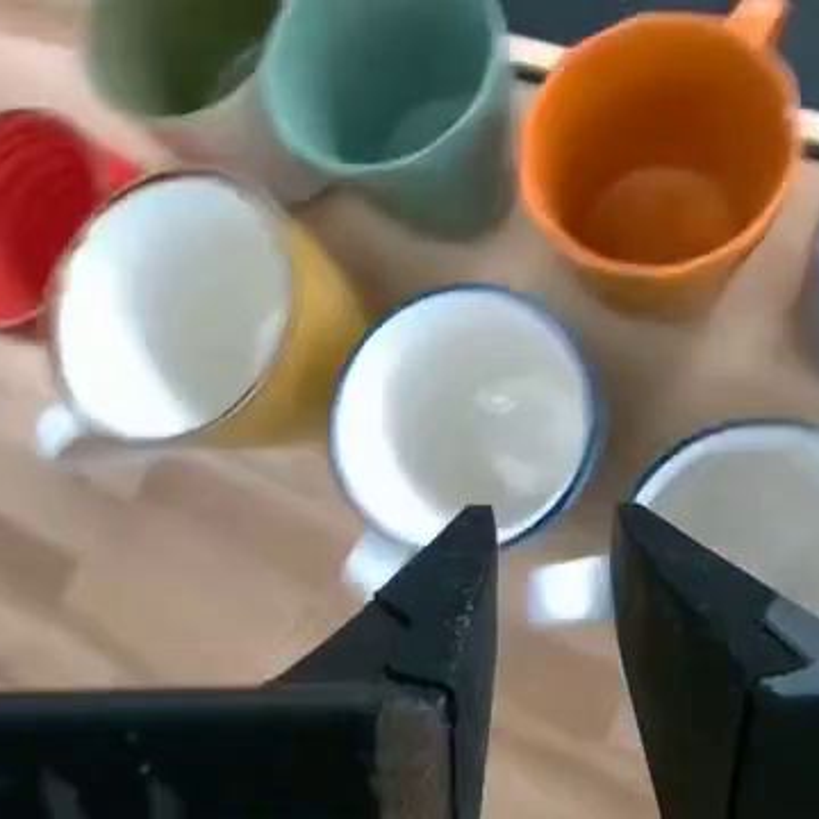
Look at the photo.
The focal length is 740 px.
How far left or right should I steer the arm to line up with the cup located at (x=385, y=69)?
The left/right gap between the gripper fingers and the cup located at (x=385, y=69) measures 2.1 in to the left.

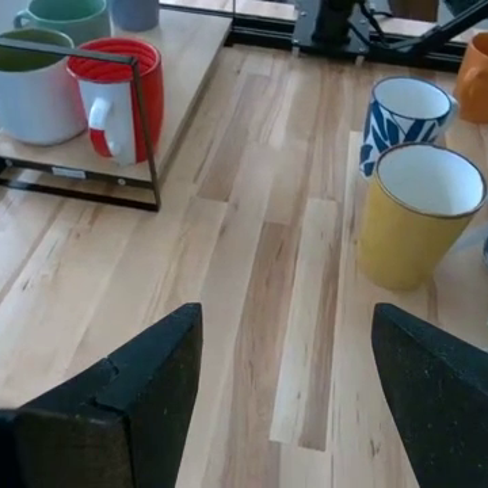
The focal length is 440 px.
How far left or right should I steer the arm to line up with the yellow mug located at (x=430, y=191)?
The left/right gap between the gripper fingers and the yellow mug located at (x=430, y=191) measures 5.8 in to the right.

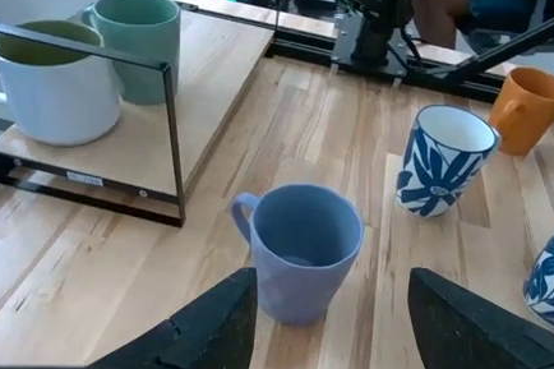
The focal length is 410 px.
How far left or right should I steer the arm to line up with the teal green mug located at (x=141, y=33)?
The left/right gap between the gripper fingers and the teal green mug located at (x=141, y=33) measures 6.7 in to the left.

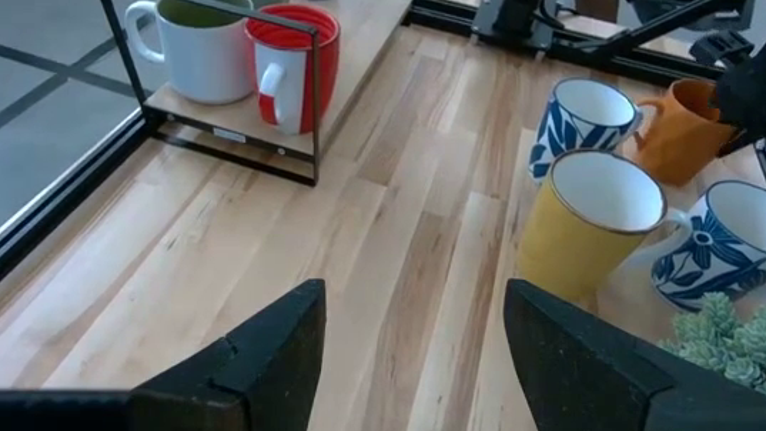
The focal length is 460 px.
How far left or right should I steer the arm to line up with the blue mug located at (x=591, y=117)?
The left/right gap between the gripper fingers and the blue mug located at (x=591, y=117) measures 8.2 in to the right.

